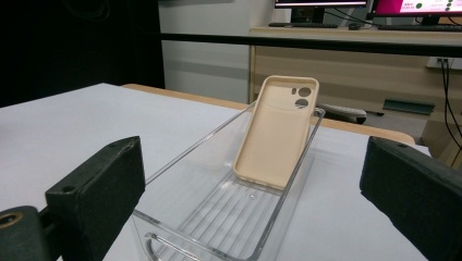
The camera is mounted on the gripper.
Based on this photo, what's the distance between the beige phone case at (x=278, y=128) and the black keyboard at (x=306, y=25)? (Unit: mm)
1457 mm.

